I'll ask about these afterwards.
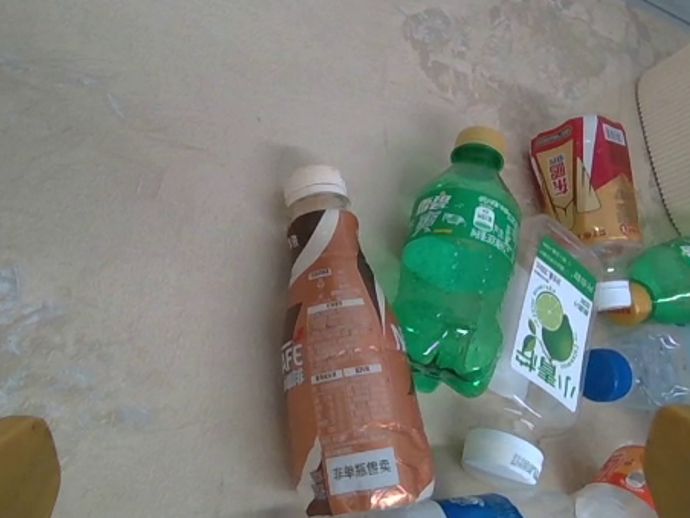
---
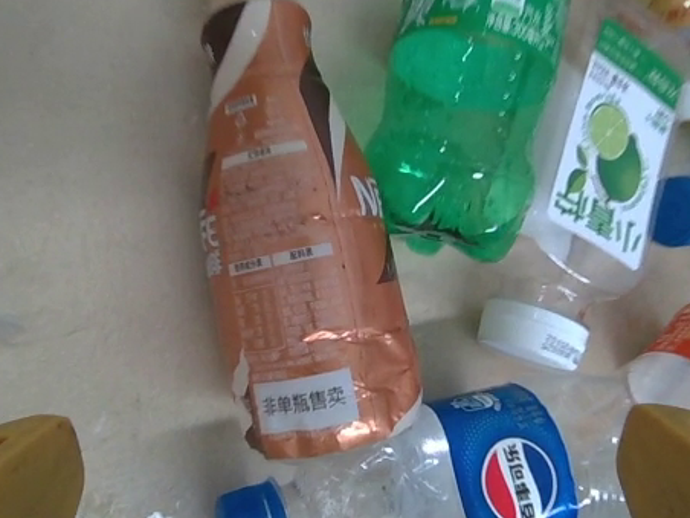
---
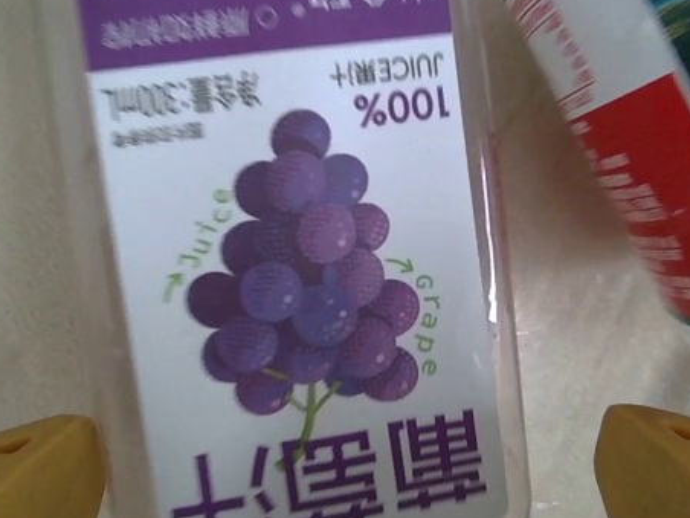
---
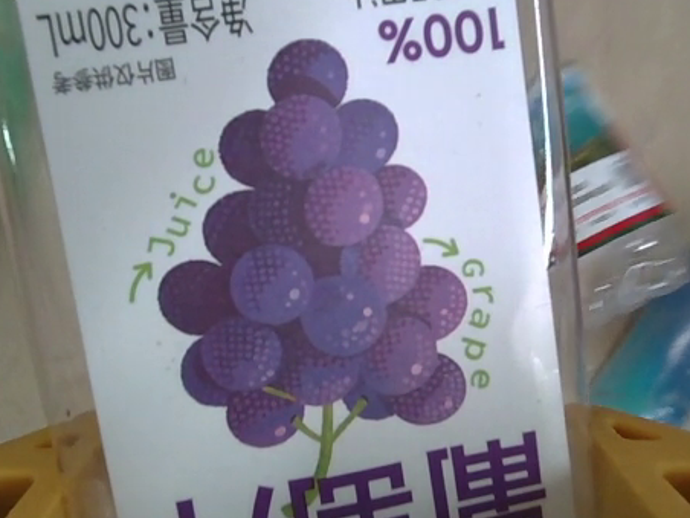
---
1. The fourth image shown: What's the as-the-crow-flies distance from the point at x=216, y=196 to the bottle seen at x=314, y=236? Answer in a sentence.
In the real scene, the point at x=216, y=196 and the bottle seen at x=314, y=236 are separated by 0.012 metres, point to point.
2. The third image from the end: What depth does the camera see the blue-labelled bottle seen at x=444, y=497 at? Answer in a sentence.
The blue-labelled bottle seen at x=444, y=497 is at a depth of 0.193 metres.
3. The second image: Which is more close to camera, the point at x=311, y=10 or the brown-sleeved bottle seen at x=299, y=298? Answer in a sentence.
Of the two, the point at x=311, y=10 and the brown-sleeved bottle seen at x=299, y=298, the one nearest the camera is the brown-sleeved bottle seen at x=299, y=298.
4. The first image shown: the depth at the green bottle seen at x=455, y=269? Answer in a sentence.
Measured from the camera, the green bottle seen at x=455, y=269 is 0.305 metres away.
